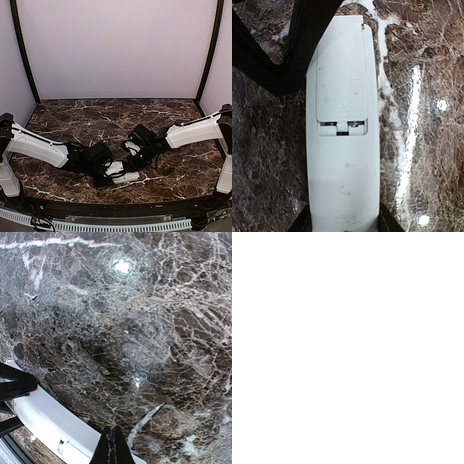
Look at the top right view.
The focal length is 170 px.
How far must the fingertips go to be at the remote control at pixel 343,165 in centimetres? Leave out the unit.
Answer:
3.6
